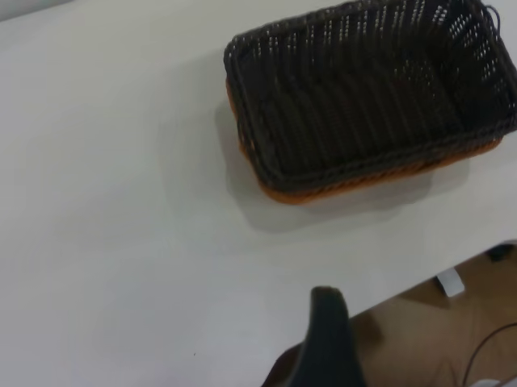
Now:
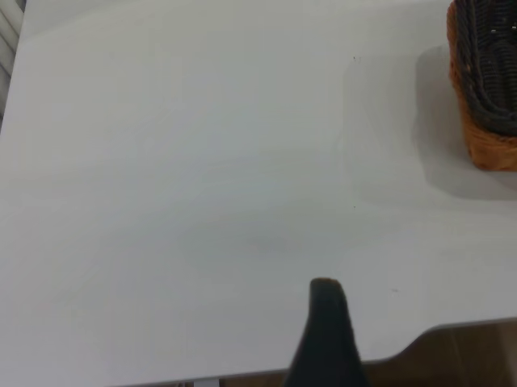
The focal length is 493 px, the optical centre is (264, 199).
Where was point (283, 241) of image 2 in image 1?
[139, 320]
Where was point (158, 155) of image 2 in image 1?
out of view
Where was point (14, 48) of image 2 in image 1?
out of view
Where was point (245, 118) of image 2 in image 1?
[70, 207]
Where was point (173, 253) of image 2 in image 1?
[36, 365]
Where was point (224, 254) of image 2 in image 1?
[87, 350]
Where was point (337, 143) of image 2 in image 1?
[164, 211]
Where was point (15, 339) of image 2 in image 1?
out of view
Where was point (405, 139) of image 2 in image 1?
[221, 191]
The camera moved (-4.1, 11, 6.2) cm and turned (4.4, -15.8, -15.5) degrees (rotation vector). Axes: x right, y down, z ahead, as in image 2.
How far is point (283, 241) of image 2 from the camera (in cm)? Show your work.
Match in image 1: (139, 320)
Lens distortion: small
Corrected for the turn = (139, 320) rotated by (-4.4, 15.8, 15.5) degrees = (243, 336)
Parallax in y = 336 - 241 = 95 px
Pixels from centre = 336 - 199 = 137 px
Depth = (focal length × move down - pixels from centre × move ahead) / parallax = (493 × 11 - 137 × 6.2) / 95 = (5423 - 849.4) / 95 = 4573.6 / 95 = 48.1 cm
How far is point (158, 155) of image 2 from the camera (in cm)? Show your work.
Match in image 1: out of view, so can't triangulate
Depth ≈ 54.9 cm
